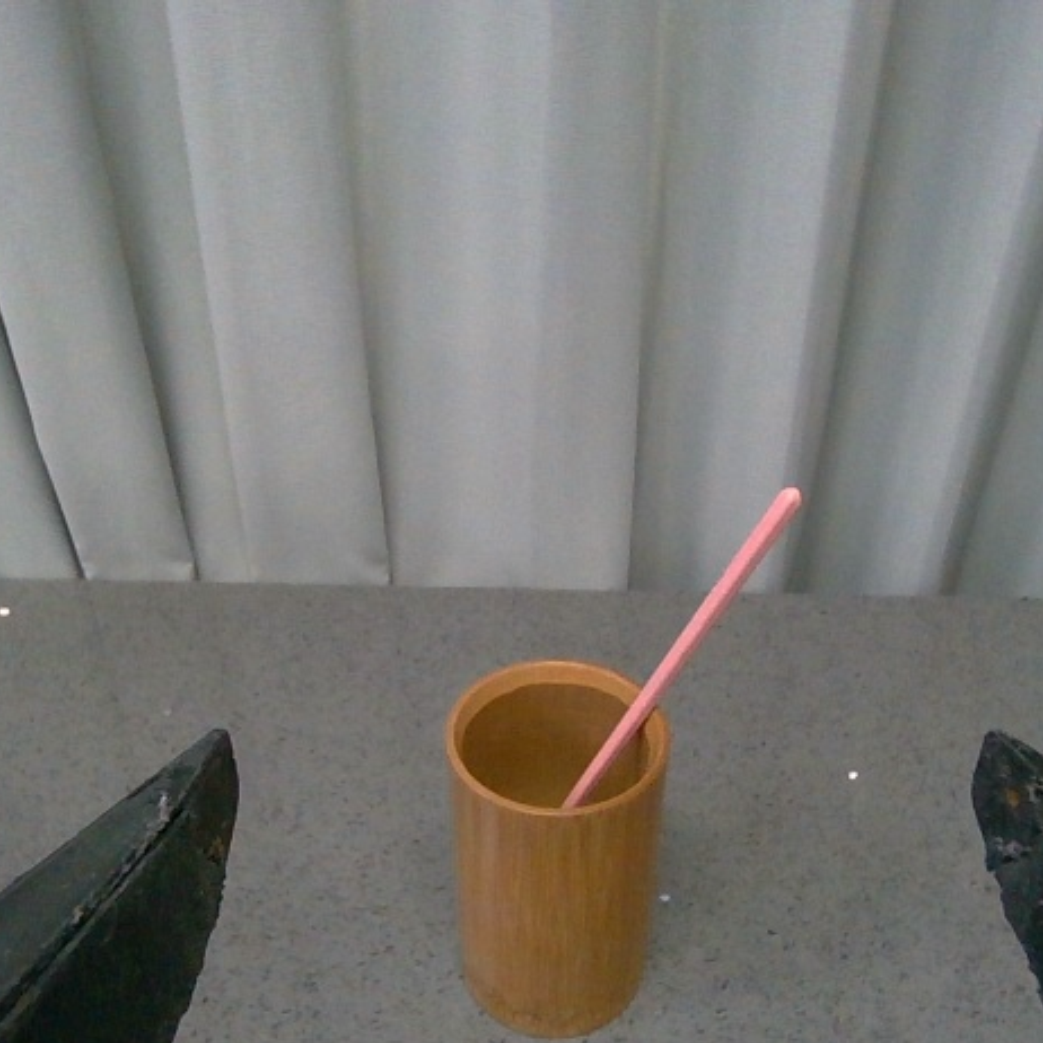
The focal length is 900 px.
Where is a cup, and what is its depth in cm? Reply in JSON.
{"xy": [554, 881], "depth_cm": 31.1}
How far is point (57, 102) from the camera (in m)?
0.48
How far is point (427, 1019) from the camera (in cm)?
36.5
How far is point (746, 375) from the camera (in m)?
0.57
